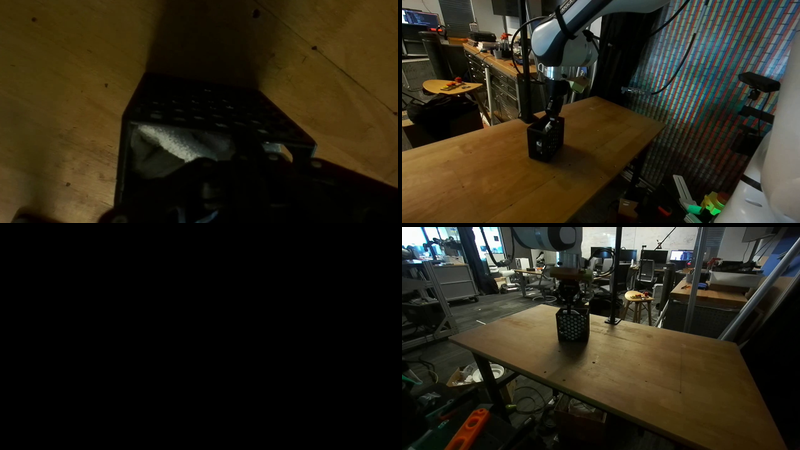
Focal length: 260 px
Please report the distance between the lens and the spot at (46,127). (Unit: millimeters) A rough figure will do. Write numbers in words.

Three hundred one millimetres

Which object has the greater depth, the spot at (355,113) or the spot at (96,23)?

The spot at (355,113)

Please tell me the depth of the spot at (104,197) as seen from the camera. (Unit: millimeters) A rough figure will do. Write numbers in words.

Three hundred forty-three millimetres

